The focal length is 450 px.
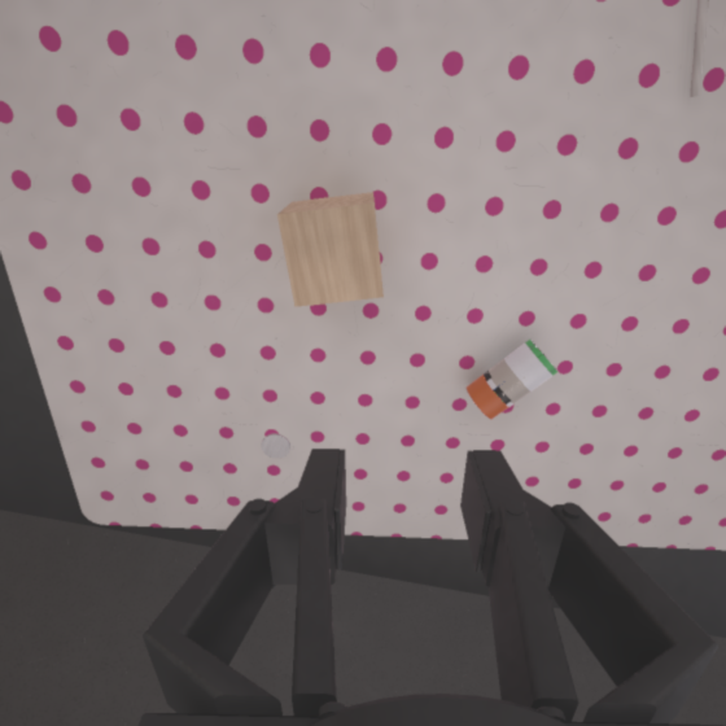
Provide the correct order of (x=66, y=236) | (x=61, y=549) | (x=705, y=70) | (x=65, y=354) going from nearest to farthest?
(x=705, y=70) → (x=66, y=236) → (x=65, y=354) → (x=61, y=549)

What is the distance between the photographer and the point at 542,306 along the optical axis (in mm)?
272

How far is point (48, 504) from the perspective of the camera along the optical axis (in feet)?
1.140

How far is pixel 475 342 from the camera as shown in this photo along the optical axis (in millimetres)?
283

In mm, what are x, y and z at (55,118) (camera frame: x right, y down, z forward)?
(-157, -125, 228)

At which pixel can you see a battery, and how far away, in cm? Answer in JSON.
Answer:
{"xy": [511, 379], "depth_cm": 26.8}

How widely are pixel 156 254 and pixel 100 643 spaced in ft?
1.776

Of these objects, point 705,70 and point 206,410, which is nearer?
point 705,70

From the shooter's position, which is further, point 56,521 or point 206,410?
point 56,521

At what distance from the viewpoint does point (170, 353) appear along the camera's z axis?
0.288m

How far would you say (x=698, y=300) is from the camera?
0.270 m

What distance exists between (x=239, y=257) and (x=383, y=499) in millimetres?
206

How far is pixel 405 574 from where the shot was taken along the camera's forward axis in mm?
382

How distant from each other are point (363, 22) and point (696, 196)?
0.647 feet

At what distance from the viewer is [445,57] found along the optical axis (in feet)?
0.707

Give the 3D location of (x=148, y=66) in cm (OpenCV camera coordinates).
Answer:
(-10.5, -14.4, 21.8)

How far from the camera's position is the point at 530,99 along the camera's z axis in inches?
8.78

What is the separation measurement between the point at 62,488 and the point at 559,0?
43.4 centimetres

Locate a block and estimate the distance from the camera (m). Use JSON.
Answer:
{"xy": [332, 249], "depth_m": 0.212}
